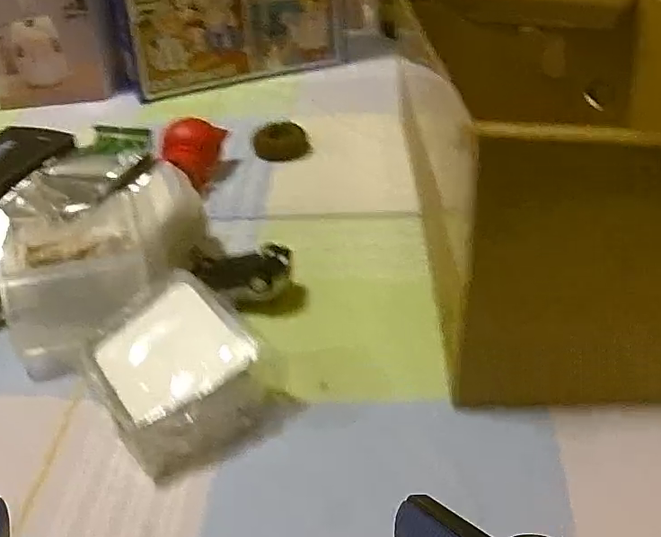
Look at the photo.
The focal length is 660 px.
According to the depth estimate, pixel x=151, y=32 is 59 cm from the camera.
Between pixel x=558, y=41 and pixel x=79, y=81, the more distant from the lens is pixel x=79, y=81.
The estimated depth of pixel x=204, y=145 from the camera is 47 cm.
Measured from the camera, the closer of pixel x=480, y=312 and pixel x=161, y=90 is pixel x=480, y=312.
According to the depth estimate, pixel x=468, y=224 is 25 cm from the camera.
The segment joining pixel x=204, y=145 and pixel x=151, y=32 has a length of 20 cm.
